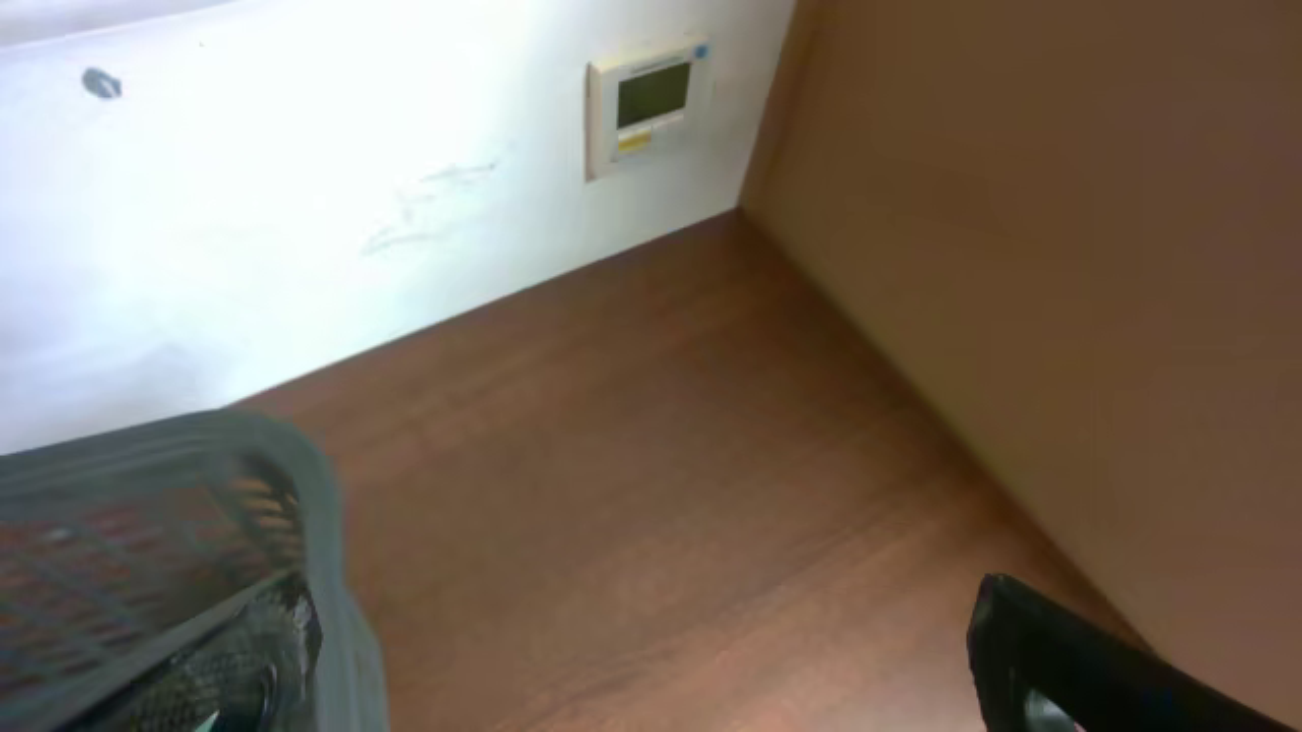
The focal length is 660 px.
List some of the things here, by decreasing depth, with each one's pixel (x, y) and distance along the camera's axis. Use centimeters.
white thermostat: [645, 106], 64.1 cm
gray plastic basket: [114, 541], 36.6 cm

